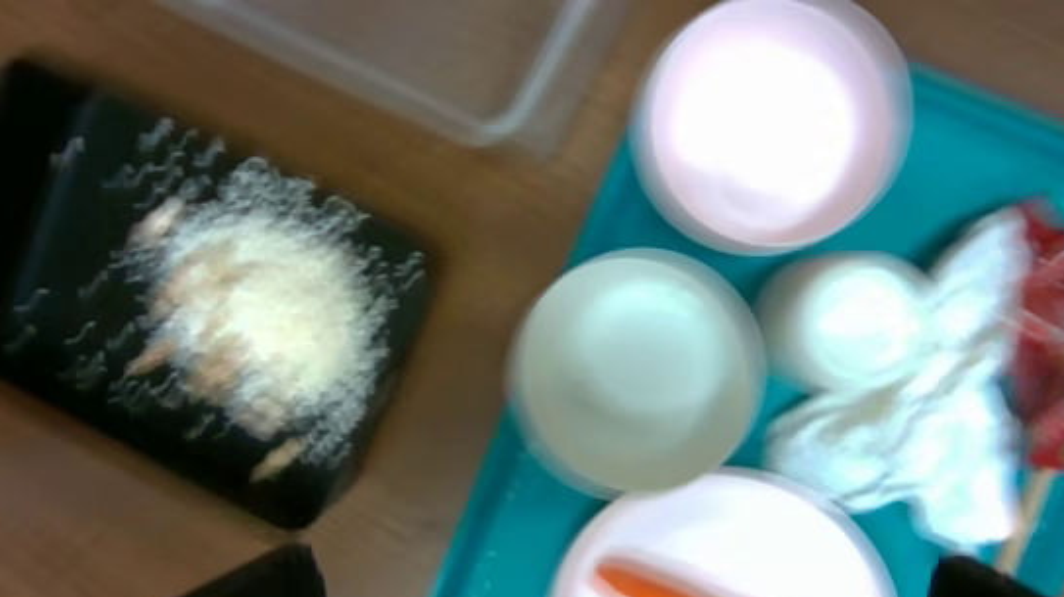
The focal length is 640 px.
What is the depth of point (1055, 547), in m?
0.334
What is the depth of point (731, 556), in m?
0.355
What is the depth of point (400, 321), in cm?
37.2
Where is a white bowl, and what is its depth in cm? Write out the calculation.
Pixel: (639, 349)
Endpoints: (593, 261), (681, 481)
Size in the image = √((681 − 593)² + (481 − 261)²) = 237 px
Physical size ≈ 11.9 cm
Distance = focal length × physical size ÷ size in the image = 640 × 11.9 ÷ 237 = 32.1 cm
